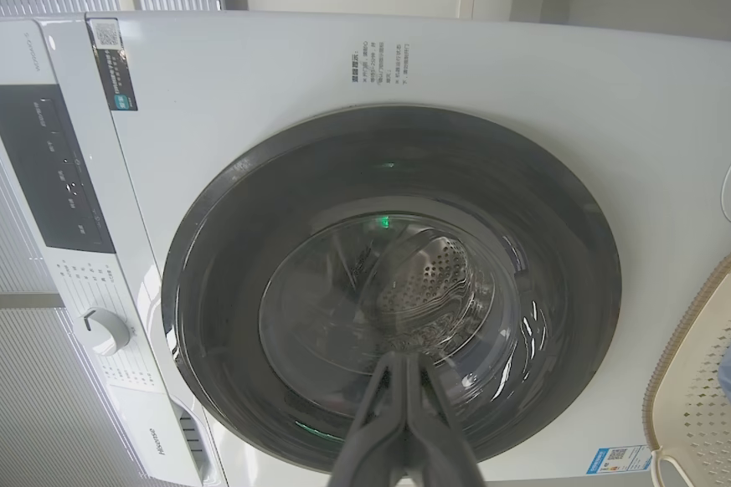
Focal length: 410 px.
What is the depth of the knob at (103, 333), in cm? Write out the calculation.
Actual size ~ 5.0 cm
Edge pixels: (84, 314), (119, 349)
Size in pixels = sqrt((119 - 84)**2 + (349 - 314)**2) = 49 px
Depth = focal length * actual size / size in pixels = 410 * 5.0 / 49 = 41.8 cm
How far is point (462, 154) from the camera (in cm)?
31.6
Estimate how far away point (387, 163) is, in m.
0.321
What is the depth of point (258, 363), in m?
0.459
